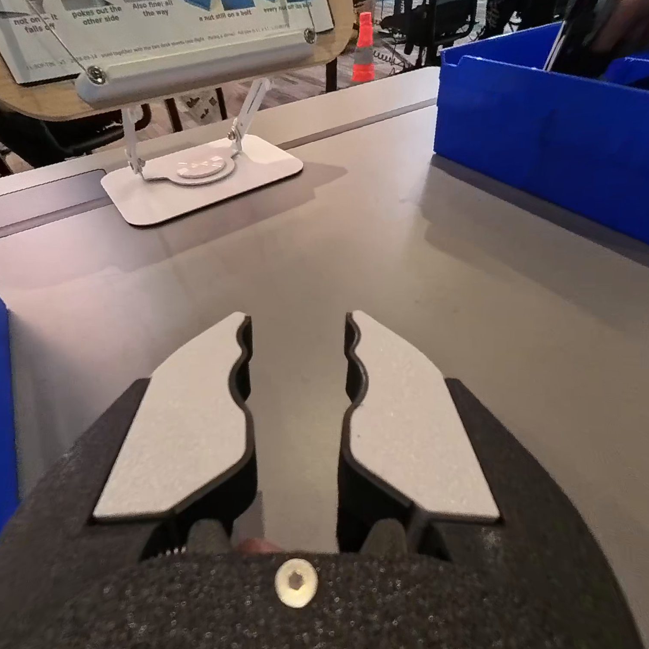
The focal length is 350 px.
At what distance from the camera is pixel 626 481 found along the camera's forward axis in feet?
0.603

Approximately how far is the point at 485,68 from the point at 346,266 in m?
0.244

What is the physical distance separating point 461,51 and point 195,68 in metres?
0.296

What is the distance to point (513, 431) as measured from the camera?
0.202m

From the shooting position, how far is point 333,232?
0.348m

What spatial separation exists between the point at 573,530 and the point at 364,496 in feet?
0.116

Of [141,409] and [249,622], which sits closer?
[249,622]

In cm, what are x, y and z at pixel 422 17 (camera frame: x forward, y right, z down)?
(255.8, 65.5, -210.6)

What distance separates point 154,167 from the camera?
45.3 centimetres

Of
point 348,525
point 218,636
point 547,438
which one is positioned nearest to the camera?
point 218,636

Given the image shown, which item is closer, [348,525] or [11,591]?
[11,591]

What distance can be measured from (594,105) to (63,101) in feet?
1.363

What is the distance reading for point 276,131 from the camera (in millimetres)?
544

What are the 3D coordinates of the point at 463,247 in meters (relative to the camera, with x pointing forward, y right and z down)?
(0.327, 0.123, -0.068)

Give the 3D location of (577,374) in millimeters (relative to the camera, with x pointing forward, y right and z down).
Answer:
(230, 158, 33)

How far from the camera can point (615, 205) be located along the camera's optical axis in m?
0.327

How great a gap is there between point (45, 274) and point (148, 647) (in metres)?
0.371

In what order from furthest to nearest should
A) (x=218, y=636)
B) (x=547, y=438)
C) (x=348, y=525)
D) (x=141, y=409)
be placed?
(x=547, y=438) → (x=348, y=525) → (x=141, y=409) → (x=218, y=636)

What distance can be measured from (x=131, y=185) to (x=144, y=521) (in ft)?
1.542

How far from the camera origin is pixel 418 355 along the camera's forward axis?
104mm

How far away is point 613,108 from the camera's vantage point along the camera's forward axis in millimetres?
294

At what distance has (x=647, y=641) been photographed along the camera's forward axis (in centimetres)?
14.1
